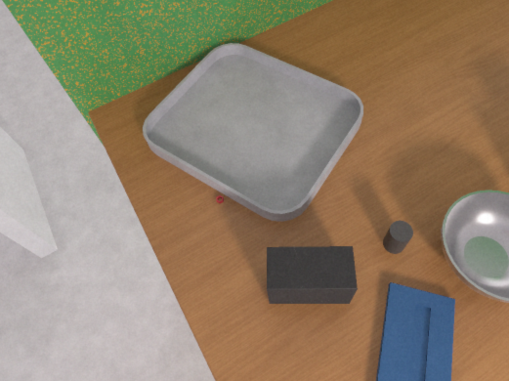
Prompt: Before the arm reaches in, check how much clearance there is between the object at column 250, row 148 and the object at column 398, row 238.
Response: 10.8 centimetres.

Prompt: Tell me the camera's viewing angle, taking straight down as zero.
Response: 28°.

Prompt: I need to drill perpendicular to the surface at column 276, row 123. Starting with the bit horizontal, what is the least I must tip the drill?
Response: 90°.

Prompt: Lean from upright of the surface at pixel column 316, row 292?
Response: 2°.

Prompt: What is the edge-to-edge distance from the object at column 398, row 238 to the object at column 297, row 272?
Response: 5.7 centimetres.

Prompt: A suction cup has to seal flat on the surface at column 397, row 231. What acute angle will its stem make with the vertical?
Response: 1°.

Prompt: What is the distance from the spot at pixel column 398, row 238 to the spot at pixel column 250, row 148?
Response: 25.0 centimetres.

